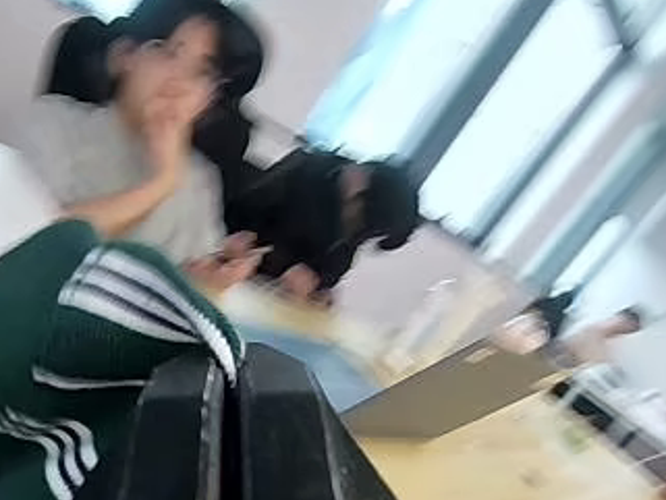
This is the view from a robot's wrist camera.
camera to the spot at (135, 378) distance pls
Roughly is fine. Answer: 4 in.
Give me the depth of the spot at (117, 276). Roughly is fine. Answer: 4 in.
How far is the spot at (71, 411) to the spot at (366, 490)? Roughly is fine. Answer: 2 in.
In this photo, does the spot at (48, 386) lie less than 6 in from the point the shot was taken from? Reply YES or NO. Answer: YES.
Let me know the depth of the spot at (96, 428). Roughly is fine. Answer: 4 in.
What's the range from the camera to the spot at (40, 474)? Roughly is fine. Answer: 4 in.
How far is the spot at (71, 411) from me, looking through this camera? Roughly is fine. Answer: 4 in.
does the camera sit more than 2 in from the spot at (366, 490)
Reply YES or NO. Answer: YES.
